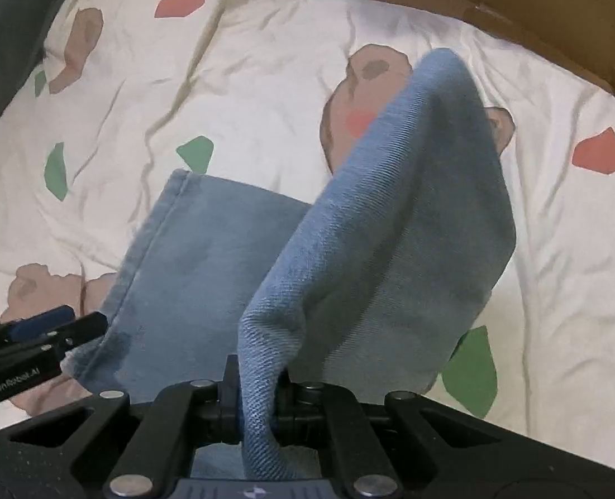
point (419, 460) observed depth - 6.8 centimeters
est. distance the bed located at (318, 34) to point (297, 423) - 48.7 centimeters
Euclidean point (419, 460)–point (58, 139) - 58.6 centimeters
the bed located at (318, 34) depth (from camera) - 46.8 centimeters
